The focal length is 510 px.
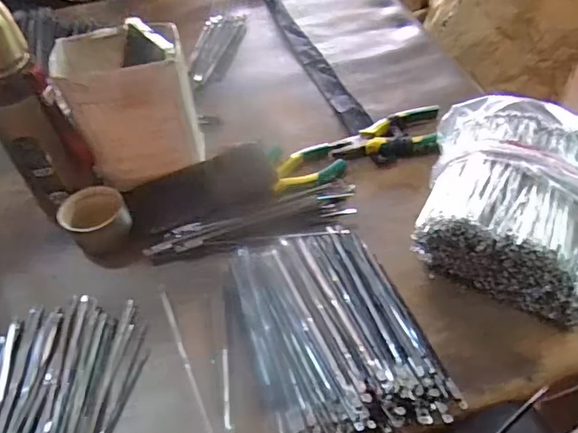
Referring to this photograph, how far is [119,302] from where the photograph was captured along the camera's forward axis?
0.507 meters

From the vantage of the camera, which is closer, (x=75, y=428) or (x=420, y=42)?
(x=75, y=428)

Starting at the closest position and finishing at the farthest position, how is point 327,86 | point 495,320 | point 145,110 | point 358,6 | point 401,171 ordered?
point 495,320, point 145,110, point 401,171, point 327,86, point 358,6

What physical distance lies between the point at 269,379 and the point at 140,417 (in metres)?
0.113

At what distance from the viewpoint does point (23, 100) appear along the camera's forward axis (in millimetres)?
491

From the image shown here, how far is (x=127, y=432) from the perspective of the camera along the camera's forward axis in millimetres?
431

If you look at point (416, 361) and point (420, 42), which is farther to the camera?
point (420, 42)

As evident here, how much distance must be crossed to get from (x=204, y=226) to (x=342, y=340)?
0.684 ft

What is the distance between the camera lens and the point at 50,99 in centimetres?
49.5

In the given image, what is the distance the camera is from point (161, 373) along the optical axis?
46.3cm

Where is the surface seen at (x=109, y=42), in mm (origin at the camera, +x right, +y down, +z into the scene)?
(-197, -193, 577)

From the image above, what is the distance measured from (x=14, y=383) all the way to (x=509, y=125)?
1.712ft

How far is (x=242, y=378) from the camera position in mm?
446

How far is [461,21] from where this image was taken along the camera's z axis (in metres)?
1.101

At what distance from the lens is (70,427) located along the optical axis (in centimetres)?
42.3

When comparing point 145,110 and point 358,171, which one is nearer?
point 145,110

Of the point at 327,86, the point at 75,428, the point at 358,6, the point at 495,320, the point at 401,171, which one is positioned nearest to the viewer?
the point at 75,428

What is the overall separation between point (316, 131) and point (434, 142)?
0.151 meters

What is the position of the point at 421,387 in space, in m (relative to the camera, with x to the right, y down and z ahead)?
(0.109, 0.141, 0.413)

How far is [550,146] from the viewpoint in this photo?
499 millimetres

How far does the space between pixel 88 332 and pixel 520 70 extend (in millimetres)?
979

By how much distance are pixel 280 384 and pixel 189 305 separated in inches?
5.02

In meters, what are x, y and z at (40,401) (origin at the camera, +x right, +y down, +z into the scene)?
(-0.207, 0.155, 0.439)
